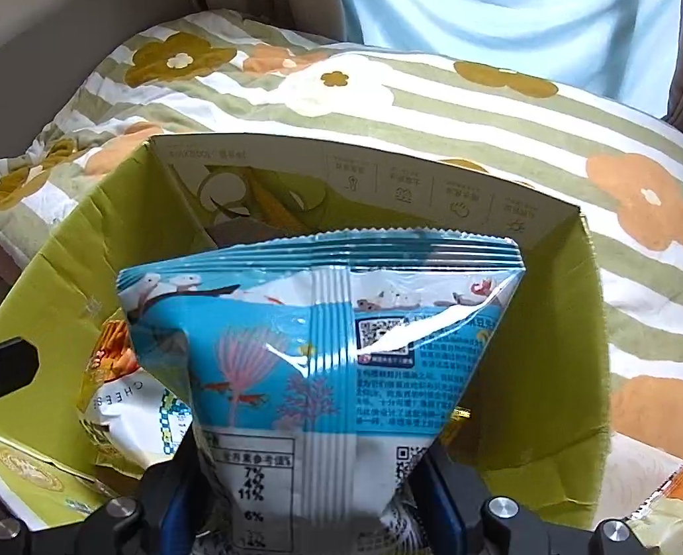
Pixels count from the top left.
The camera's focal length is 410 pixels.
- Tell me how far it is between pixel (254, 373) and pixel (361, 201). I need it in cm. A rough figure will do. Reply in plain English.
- Straight-line distance, pixel (254, 373) to pixel (361, 201): 19 centimetres.
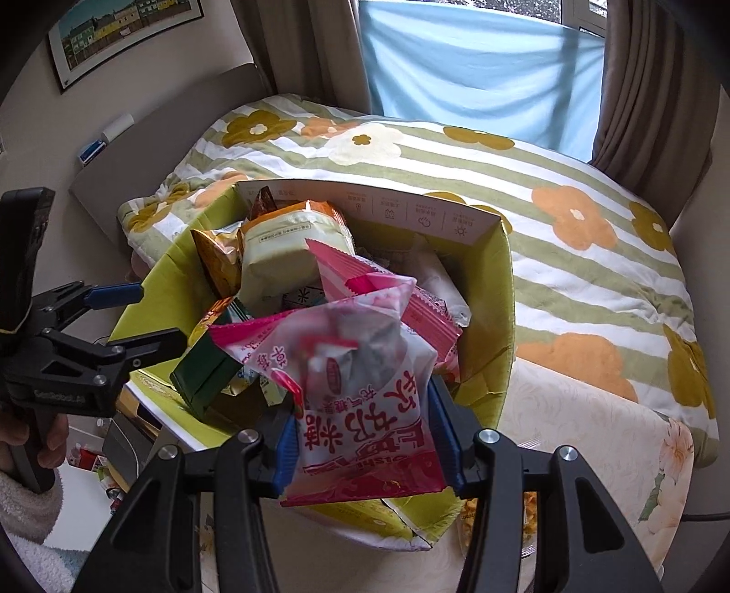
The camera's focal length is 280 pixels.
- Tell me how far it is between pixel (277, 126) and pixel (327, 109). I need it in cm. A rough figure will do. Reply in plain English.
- Straight-line distance, pixel (277, 126) to pixel (327, 109): 28 centimetres.
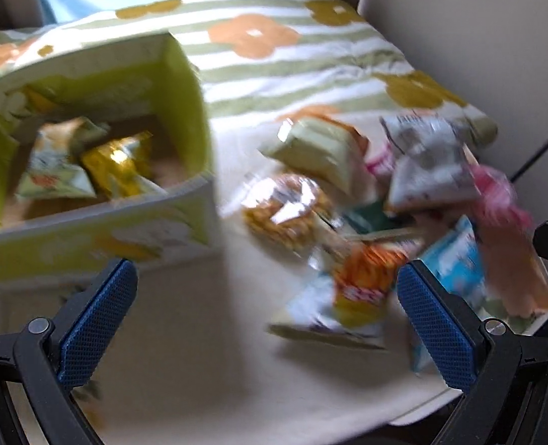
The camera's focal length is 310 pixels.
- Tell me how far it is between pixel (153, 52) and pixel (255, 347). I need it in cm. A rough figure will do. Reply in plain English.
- Straight-line distance, pixel (153, 52) to pixel (255, 347): 37 centimetres.
